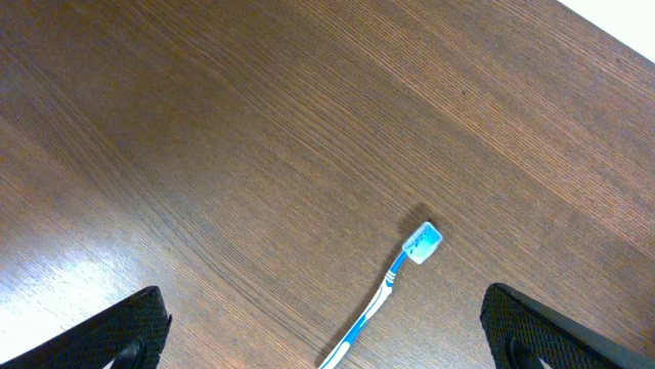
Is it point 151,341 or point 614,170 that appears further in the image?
point 614,170

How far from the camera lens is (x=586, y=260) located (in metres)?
0.32

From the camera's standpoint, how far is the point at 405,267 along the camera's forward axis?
330mm

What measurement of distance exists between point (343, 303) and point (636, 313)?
27.9 centimetres

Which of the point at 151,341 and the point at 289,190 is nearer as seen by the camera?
the point at 151,341

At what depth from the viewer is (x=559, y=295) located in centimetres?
31.9

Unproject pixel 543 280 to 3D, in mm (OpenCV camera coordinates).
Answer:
(209, 92, 320)

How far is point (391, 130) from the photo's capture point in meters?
0.33

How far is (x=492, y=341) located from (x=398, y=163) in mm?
250

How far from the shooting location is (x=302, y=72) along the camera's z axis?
13.35 inches

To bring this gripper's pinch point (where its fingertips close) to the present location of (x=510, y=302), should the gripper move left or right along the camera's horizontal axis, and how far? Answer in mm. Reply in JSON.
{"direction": "right", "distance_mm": 46}

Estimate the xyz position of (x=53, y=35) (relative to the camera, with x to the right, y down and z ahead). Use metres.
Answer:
(-0.302, -0.164, 0.361)

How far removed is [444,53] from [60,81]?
41.0 cm

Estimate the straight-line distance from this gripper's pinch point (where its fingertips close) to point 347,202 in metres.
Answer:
0.24

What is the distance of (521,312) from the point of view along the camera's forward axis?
78 millimetres

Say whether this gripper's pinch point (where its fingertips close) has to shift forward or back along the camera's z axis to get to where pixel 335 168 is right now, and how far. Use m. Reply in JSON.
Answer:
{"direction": "forward", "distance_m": 0.241}

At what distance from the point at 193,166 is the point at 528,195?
13.32 inches

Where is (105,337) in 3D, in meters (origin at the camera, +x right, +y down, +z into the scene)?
(-0.047, 0.032, 0.070)

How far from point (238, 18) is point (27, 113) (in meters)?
0.26

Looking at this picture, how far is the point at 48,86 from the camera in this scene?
1.184 ft

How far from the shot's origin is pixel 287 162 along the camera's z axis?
1.116 feet

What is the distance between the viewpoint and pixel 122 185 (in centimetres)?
35.4

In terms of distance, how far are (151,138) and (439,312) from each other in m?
0.35

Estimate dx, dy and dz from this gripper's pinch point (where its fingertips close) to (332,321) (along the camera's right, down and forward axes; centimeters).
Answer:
(0.4, 10.4, 24.1)

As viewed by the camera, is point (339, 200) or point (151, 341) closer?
point (151, 341)
